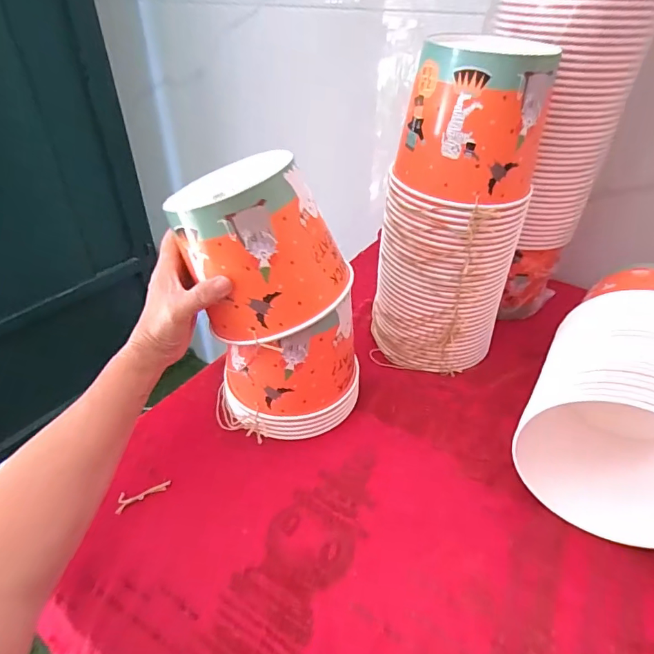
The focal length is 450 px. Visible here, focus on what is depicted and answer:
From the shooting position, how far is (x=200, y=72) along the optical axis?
1.102m

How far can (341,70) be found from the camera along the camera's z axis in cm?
103.1

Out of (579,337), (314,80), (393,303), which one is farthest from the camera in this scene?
(314,80)

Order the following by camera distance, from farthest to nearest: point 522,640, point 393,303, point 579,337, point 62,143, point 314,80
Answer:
point 62,143, point 314,80, point 393,303, point 579,337, point 522,640

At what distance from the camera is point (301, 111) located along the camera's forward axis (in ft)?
3.608

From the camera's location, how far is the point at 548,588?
1.277 ft

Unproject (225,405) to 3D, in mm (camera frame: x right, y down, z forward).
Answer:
(-123, 95, 541)

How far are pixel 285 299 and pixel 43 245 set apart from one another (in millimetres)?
1335

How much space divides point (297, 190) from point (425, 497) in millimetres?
327

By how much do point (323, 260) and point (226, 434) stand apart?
0.781ft

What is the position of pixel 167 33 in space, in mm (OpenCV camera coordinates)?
(-391, -719, 1091)

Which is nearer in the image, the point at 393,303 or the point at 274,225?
the point at 274,225

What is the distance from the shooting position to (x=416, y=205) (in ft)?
1.616

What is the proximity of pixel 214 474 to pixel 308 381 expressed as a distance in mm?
141

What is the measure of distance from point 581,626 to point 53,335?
1607 mm

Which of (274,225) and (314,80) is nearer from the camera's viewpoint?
(274,225)

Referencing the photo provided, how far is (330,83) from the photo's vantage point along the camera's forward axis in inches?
41.45

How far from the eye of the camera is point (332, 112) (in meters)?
1.089

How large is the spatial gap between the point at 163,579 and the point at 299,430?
0.626ft

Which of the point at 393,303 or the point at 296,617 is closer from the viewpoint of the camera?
the point at 296,617

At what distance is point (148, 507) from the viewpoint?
0.443 metres

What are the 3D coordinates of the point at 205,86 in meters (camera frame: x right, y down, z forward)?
(-0.302, -0.600, 1.113)

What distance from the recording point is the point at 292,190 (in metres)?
0.400
